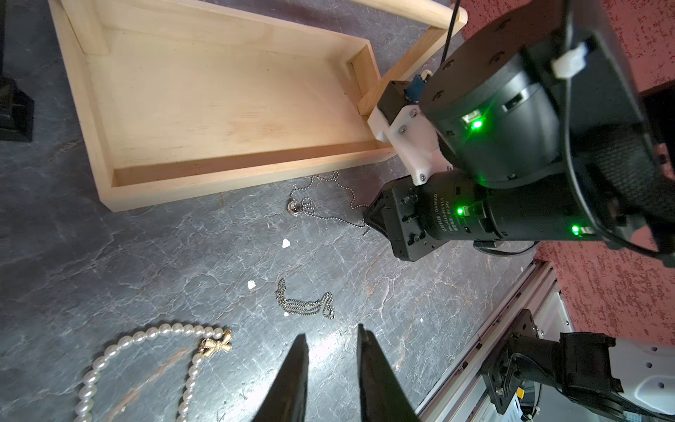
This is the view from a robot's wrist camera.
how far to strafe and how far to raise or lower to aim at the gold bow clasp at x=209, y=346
9.8 centimetres to the left and 8.6 centimetres down

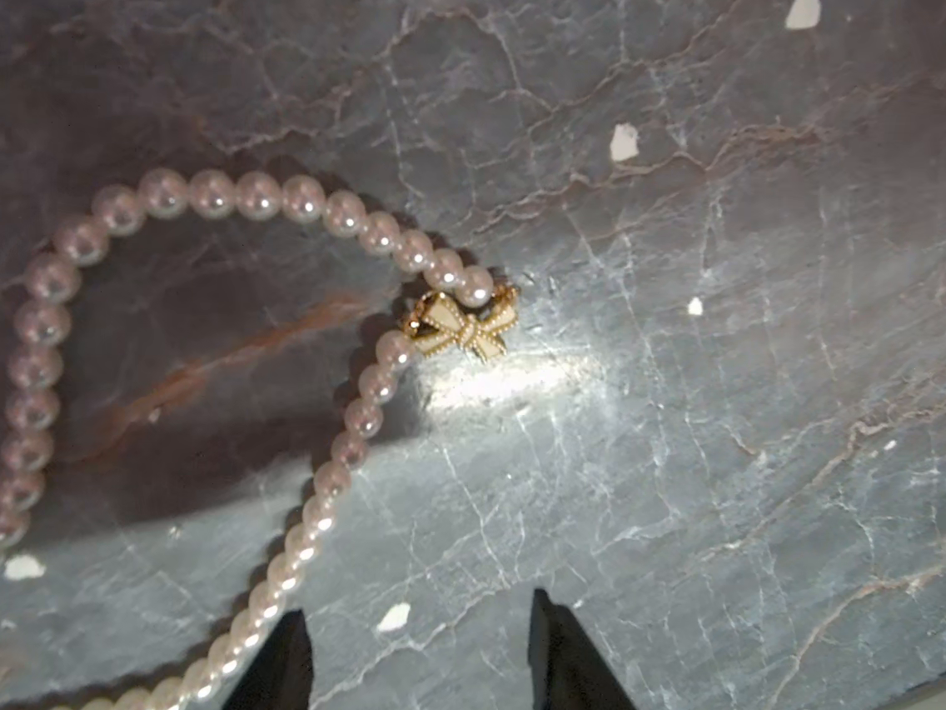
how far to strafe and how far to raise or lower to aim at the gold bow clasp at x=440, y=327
0.3 centimetres to the right and 3.6 centimetres up

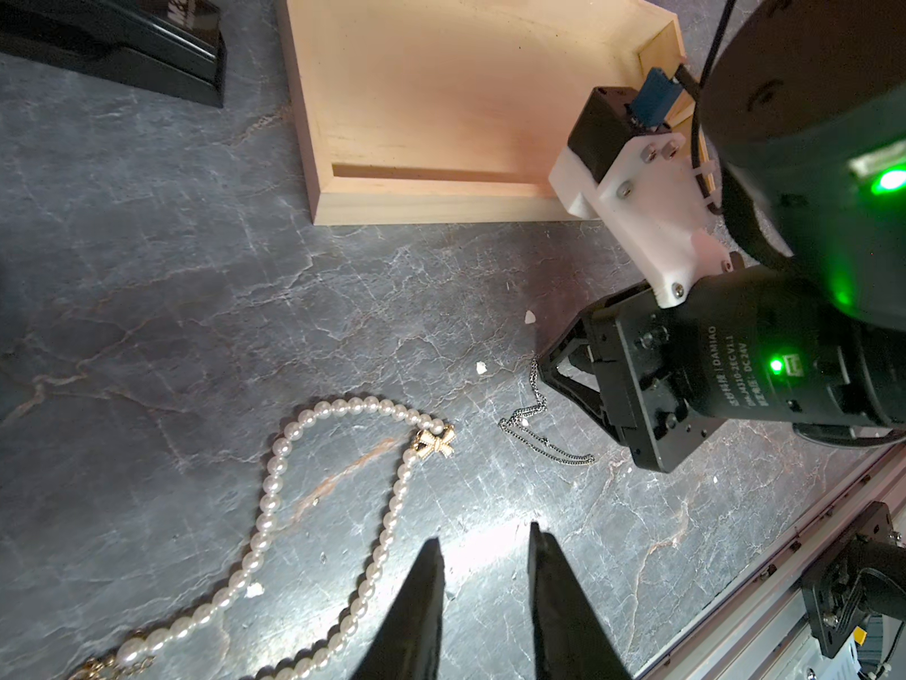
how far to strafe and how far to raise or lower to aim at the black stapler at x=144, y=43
13.4 centimetres to the left and 11.7 centimetres up

